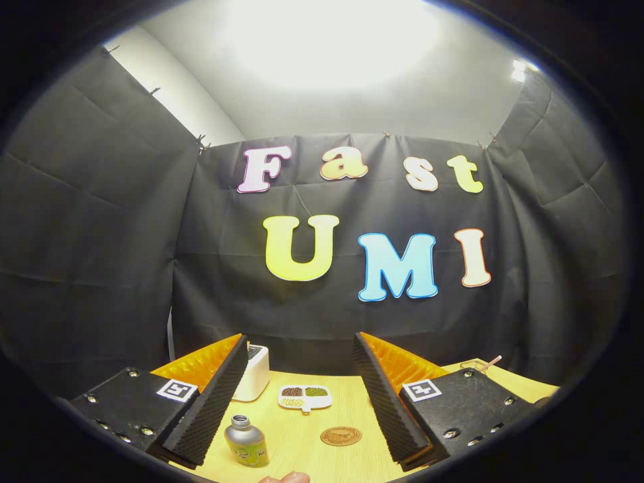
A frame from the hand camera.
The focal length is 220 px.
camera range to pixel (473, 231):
85.9 centimetres.
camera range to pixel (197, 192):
99.9 centimetres.
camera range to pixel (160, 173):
81.6 centimetres.
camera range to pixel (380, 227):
88.6 centimetres.
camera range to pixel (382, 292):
78.4 centimetres.
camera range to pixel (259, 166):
104.8 centimetres.
